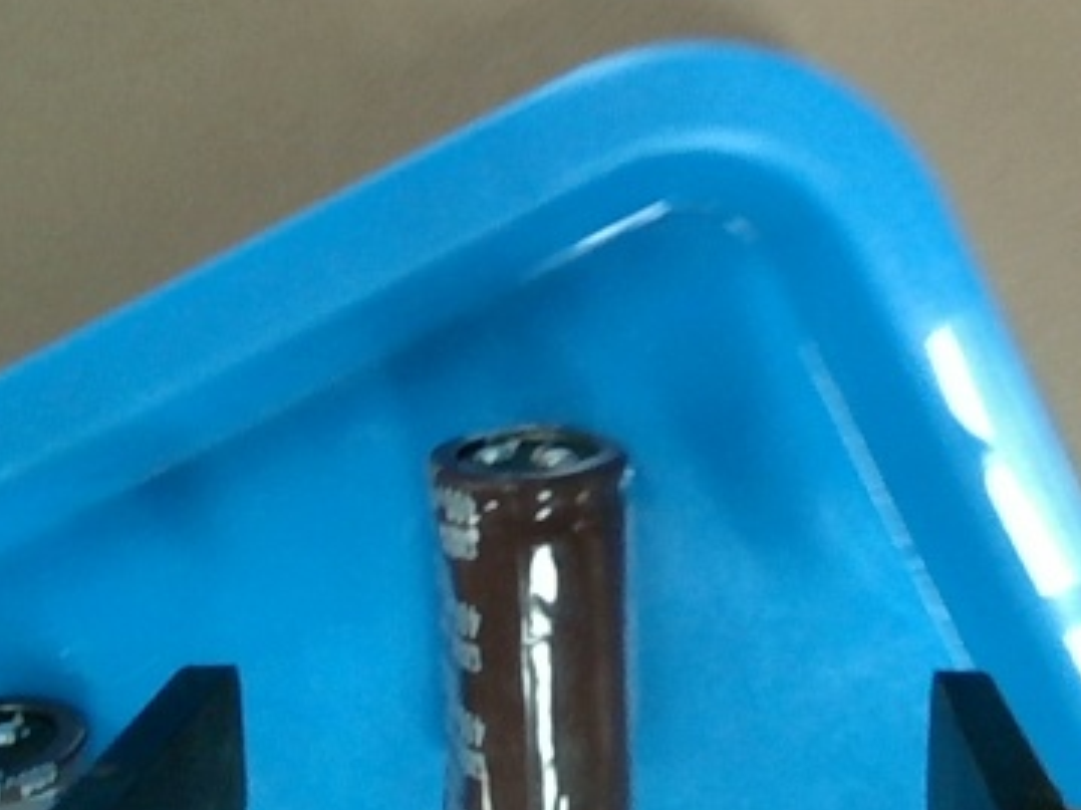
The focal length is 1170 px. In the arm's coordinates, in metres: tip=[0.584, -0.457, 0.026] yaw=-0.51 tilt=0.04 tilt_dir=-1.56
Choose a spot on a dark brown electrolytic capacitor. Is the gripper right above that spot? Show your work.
Dark brown electrolytic capacitor: at (534, 657)
Where the gripper would land: (587, 723)
Error right in the image ~ -0.007 m
Error up in the image ~ 0.011 m
Image right, in the arm's axes = (cos(yaw), sin(yaw)) = (cos(-0.51), sin(-0.51)) = (0.873, -0.488)
Image up, in the arm's axes = (-sin(yaw), cos(yaw)) = (0.488, 0.873)
Move = error right * image right + error up * image up = -0.007 * (0.873, -0.488) + 0.011 * (0.488, 0.873) = (-0.001, 0.013) m
New position = tip + move = (0.584, -0.457) + (-0.001, 0.013) = (0.583, -0.444) m
Length of the move = sqrt((-0.001)**2 + 0.013**2) = 0.013 m
Lined up (within 0.02 m)? 0.013 < 0.02, so yes
